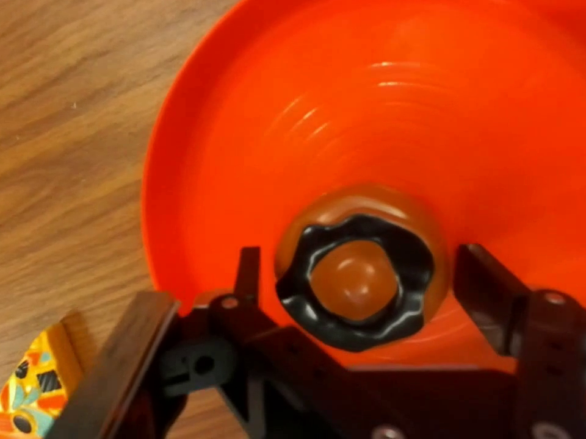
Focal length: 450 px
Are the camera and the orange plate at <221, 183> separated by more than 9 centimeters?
yes
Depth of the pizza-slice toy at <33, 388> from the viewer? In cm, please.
about 20.8 centimeters
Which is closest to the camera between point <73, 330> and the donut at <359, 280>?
the donut at <359, 280>
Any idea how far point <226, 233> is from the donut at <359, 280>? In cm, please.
about 6.5 centimeters
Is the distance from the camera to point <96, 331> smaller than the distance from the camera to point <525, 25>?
no
